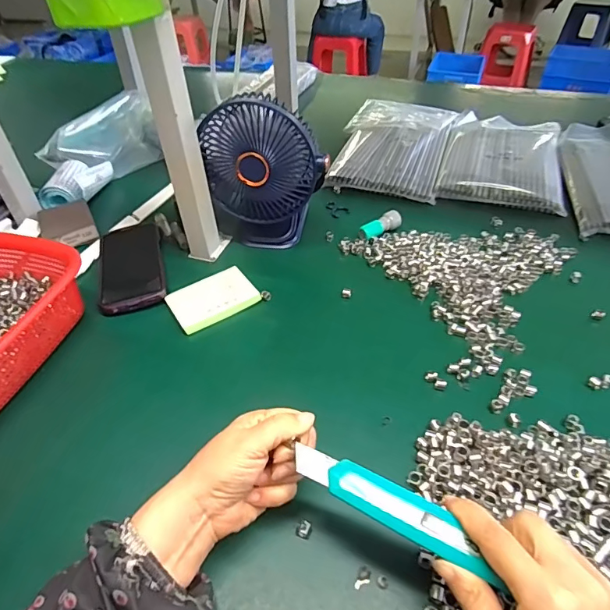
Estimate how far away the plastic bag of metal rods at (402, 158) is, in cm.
78.8
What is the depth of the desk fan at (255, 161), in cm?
54.7
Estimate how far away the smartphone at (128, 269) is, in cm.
56.5
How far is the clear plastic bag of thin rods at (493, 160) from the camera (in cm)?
75.1
